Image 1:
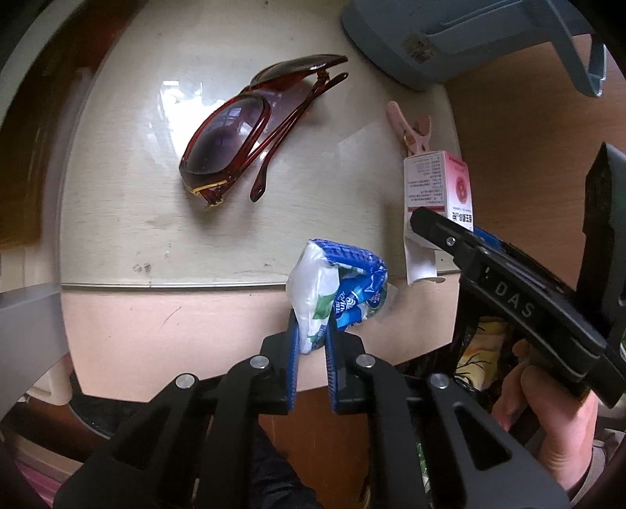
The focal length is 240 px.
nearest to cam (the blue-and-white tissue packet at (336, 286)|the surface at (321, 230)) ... the blue-and-white tissue packet at (336, 286)
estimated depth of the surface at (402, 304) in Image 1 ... 22 centimeters
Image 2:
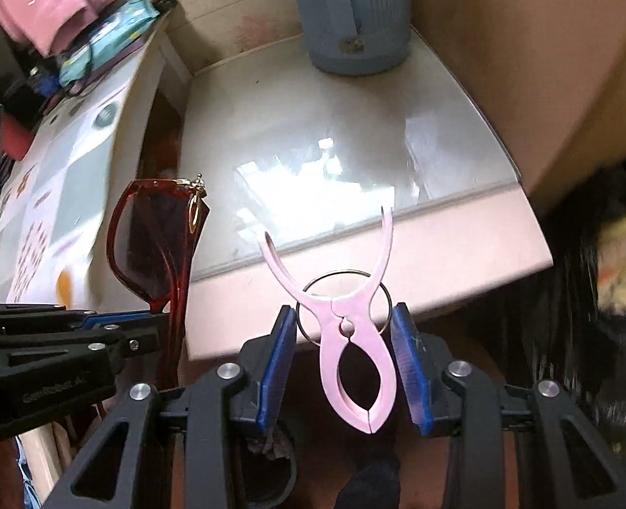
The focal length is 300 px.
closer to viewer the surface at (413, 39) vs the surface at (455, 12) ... the surface at (455, 12)
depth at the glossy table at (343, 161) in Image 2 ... 32 centimeters
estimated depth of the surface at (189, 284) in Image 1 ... 14 centimeters
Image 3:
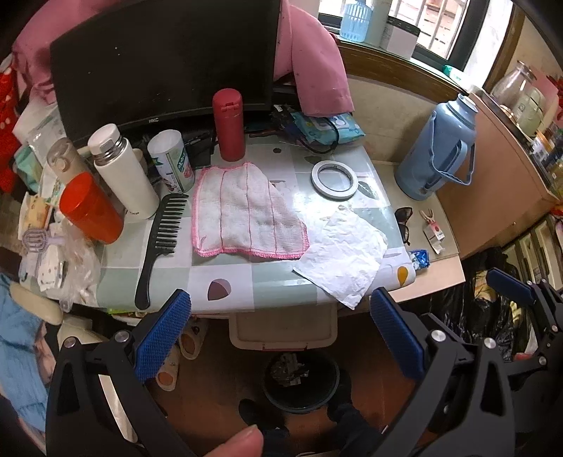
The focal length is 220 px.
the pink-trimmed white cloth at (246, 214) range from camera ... 38 centimeters
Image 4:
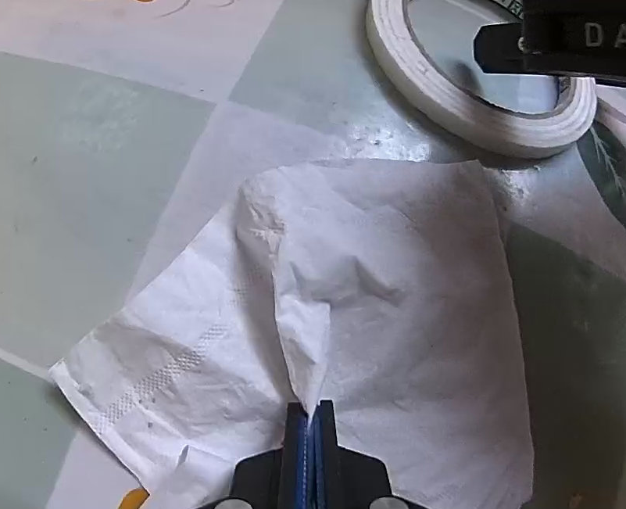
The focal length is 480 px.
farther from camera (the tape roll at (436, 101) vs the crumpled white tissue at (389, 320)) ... the tape roll
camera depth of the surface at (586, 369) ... 14 centimeters
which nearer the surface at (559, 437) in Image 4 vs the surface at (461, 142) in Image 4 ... the surface at (559, 437) in Image 4
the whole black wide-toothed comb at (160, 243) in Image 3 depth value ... 34 centimeters
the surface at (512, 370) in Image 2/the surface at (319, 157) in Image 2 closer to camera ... the surface at (319, 157) in Image 2
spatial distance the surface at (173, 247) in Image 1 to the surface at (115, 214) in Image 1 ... 5 centimeters
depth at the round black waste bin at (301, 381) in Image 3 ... 78 centimeters
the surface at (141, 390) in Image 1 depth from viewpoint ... 12 centimeters
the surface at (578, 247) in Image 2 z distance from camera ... 26 centimeters
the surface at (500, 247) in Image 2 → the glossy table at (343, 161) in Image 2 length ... 19 centimeters
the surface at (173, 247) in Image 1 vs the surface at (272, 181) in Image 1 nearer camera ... the surface at (173, 247) in Image 1
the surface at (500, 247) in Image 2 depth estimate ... 26 centimeters
